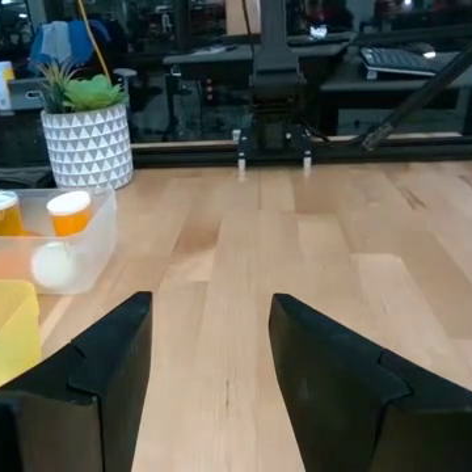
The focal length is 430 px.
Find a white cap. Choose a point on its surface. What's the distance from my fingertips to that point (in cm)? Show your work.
Where the fingertips would meet: pixel (213, 314), depth ~ 11.0 cm
White cap: pixel (72, 202), depth ~ 45.2 cm
Forward = object depth - fingertip depth = 45.2 - 11.0 = 34.2 cm
Right of the fingertips ~ -11.8 cm
Down from the fingertips ~ -5.9 cm
Distance = sqrt(forward**2 + right**2 + down**2) = sqrt(34.2**2 + (-11.8)**2 + (-5.9)**2) = 36.7 cm
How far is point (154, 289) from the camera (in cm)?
41.1
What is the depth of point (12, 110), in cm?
200.5
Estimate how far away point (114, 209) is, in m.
0.470
